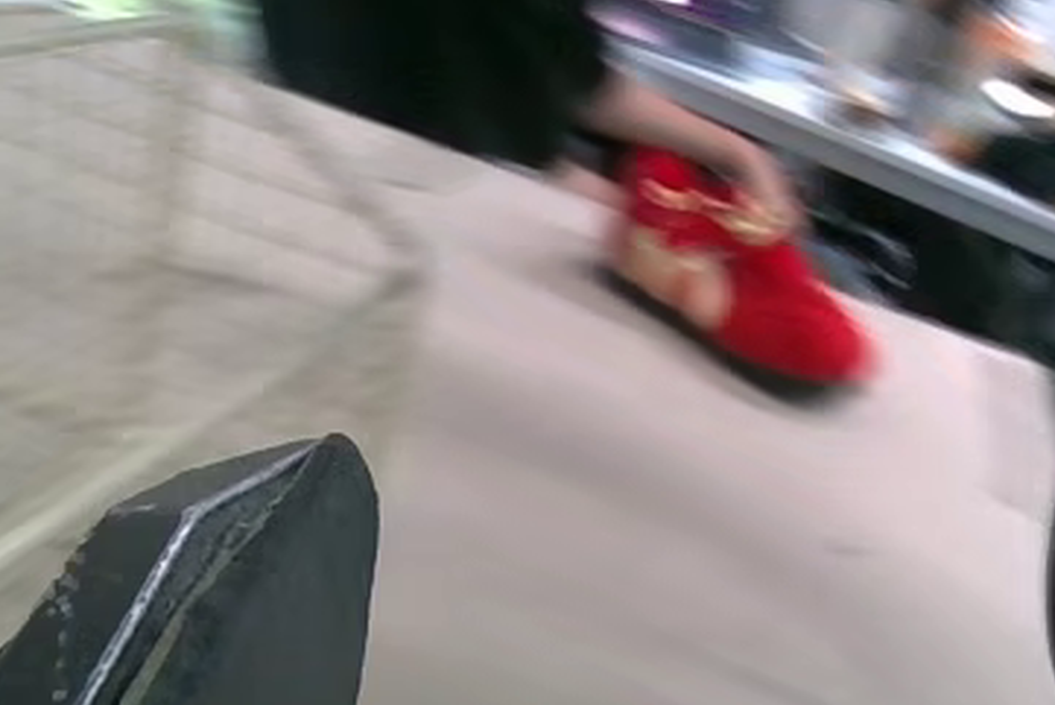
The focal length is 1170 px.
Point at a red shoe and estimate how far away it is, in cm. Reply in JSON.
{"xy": [699, 255], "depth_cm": 54.6}
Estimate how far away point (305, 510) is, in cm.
8.2
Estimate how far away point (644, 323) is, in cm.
54.9
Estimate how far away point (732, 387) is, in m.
0.518
